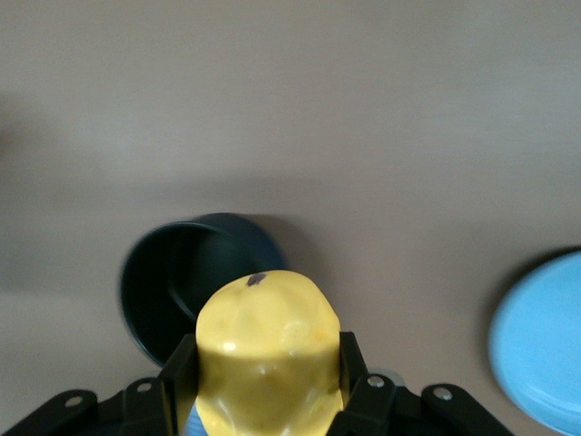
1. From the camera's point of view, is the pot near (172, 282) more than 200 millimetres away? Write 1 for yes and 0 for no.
1
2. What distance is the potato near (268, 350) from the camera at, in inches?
5.2 inches.
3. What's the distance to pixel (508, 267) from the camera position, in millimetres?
351 millimetres.
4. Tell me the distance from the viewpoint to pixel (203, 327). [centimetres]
14.5 centimetres.
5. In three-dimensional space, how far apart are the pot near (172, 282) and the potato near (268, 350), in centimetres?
32.5 centimetres.
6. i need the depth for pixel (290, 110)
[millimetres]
371 millimetres.
